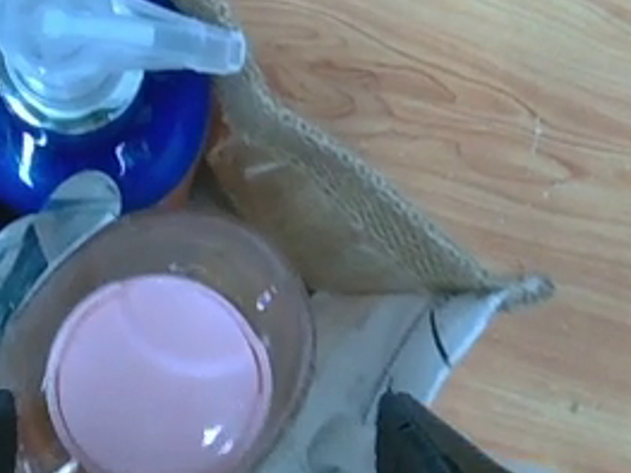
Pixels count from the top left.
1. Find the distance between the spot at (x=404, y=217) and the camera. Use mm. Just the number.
184
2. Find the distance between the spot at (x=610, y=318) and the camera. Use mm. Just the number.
354
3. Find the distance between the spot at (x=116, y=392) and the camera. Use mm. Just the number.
122
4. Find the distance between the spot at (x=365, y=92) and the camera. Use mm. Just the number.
345
